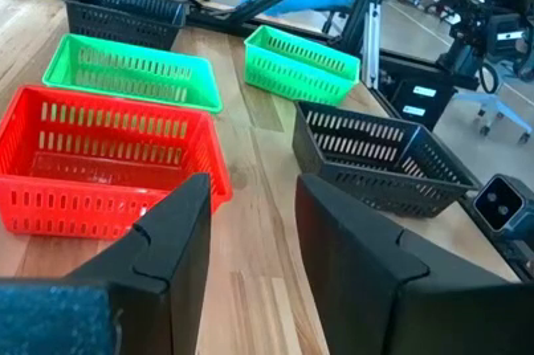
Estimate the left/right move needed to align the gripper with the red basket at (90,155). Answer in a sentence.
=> The left/right gap between the gripper fingers and the red basket at (90,155) measures 124 mm left.
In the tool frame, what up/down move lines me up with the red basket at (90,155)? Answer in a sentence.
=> The gripper's vertical error to the red basket at (90,155), expressed in its own frame, is 99 mm down.
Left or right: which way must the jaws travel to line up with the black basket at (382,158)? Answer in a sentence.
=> From the hand's current position, the black basket at (382,158) is to the right.
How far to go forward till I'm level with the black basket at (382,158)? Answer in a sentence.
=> In the pointing direction, the distance still to close between the jaws and the black basket at (382,158) is 350 mm.
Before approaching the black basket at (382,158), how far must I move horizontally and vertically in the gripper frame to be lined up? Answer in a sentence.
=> Aligning the claw with the black basket at (382,158) in the gripper's own frame takes 172 mm right and 152 mm down.
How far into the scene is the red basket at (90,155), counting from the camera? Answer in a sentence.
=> The red basket at (90,155) sits 369 mm from the camera.
